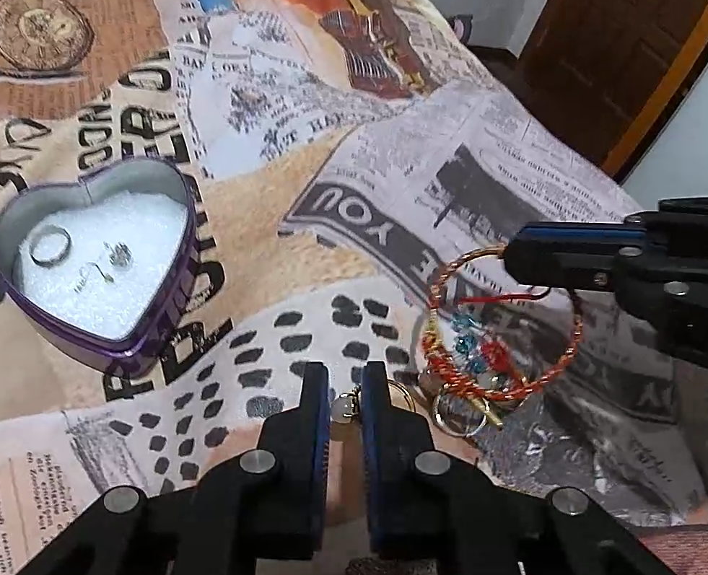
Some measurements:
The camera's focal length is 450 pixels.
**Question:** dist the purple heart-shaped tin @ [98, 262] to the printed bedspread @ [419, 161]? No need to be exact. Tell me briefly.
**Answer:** 7 in

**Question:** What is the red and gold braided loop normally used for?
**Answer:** Wearing on the wrist

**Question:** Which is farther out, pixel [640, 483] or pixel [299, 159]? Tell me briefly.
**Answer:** Pixel [299, 159].

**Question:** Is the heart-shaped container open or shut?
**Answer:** Open

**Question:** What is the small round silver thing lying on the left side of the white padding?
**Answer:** It is a silver-coloured ring.

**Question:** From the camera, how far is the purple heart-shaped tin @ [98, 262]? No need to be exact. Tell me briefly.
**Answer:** The camera is 7 in from the purple heart-shaped tin @ [98, 262].

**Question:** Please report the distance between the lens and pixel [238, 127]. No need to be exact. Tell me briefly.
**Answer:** Its depth is about 10 in.

